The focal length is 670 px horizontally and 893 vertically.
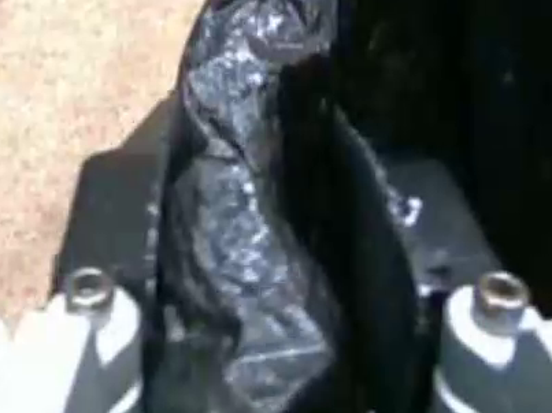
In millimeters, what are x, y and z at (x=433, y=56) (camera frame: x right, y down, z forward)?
(44, -32, 193)

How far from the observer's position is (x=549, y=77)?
21.0 centimetres

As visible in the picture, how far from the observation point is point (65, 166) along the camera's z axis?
0.36 metres

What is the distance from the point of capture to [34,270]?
0.34m

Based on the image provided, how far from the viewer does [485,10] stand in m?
0.19

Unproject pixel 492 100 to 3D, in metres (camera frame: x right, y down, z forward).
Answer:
(0.066, -0.025, 0.212)

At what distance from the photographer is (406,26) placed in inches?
6.83

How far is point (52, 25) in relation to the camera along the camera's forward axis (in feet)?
1.26

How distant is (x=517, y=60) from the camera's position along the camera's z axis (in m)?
0.21

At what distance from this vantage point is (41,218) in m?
0.34

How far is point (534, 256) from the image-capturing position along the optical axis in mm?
238
